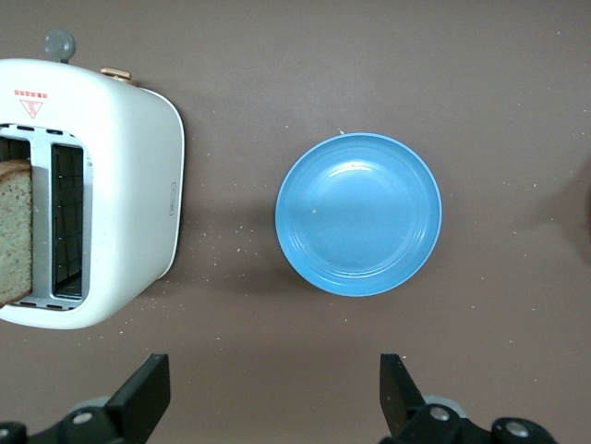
> The toaster located at (102, 138) sits toward which compass direction, east or west, if this photo was taken with the camera level and looking north?
[A] east [B] west
B
> To nudge the toaster located at (102, 138) with the gripper, which way should the gripper head, right or left, from the camera's view?
[A] right [B] left
B
